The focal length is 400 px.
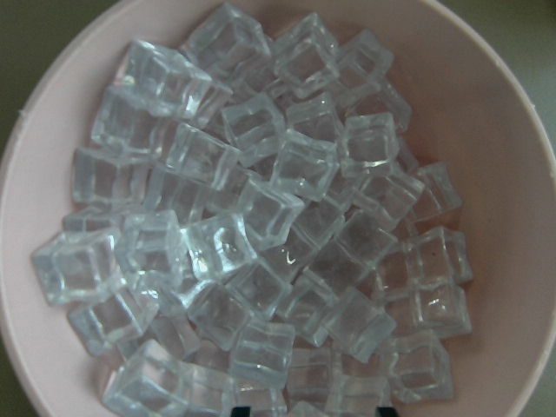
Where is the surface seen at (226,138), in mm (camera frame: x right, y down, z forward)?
(-23, -31, 179)

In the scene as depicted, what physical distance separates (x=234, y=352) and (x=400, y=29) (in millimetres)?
152

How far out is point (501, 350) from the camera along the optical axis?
0.162 meters

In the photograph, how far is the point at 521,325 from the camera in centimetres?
15.9

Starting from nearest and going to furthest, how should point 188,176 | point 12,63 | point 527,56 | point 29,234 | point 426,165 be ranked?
1. point 29,234
2. point 188,176
3. point 426,165
4. point 12,63
5. point 527,56

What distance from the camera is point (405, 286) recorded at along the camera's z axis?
0.622 ft

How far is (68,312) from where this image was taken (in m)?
0.150

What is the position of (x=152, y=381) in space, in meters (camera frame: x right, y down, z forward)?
(-0.048, 0.067, 0.153)

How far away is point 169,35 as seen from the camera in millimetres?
155

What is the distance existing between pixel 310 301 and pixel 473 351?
0.239ft

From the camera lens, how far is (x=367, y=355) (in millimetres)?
180

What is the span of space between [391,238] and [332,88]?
0.075 meters

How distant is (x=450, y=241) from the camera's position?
188mm

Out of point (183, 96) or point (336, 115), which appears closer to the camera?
point (183, 96)

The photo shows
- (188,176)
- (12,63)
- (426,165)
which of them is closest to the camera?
(188,176)

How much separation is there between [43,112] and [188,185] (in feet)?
0.199

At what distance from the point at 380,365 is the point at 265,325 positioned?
0.054 meters

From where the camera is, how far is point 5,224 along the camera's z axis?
0.417 ft

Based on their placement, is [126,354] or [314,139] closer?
[126,354]

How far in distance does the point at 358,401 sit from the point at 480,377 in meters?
0.051

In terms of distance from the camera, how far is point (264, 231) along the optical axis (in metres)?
0.175

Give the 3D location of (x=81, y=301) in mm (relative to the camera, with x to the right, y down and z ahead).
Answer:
(-74, 35, 151)

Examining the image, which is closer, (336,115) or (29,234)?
(29,234)
